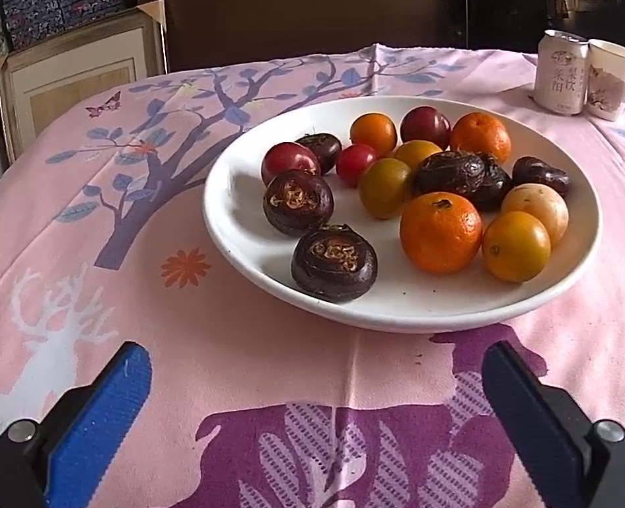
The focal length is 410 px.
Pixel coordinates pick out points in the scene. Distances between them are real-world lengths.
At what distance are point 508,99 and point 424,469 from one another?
1.355 ft

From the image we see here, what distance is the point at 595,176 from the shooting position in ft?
0.923

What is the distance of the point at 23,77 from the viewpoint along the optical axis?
972mm

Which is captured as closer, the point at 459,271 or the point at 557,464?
the point at 557,464

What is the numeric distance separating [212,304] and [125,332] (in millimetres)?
53

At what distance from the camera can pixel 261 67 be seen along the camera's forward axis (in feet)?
1.710

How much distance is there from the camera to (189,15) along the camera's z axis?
97.4 centimetres

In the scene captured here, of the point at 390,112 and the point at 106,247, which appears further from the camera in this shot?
the point at 390,112

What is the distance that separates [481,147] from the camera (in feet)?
0.854

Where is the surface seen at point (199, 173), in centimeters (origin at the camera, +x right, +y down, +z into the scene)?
(-9.4, -6.6, 32.4)

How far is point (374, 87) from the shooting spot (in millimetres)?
433

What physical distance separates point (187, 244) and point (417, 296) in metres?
0.148

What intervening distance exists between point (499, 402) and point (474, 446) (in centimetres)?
6.8

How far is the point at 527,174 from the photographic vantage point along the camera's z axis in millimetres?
232

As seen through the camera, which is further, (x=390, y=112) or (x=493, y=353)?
(x=390, y=112)

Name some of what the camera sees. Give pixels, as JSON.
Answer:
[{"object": "white plate", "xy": [249, 255]}]

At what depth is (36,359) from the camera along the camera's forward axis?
0.629ft

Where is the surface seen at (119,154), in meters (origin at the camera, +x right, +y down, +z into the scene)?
(-0.200, -0.101, 0.379)
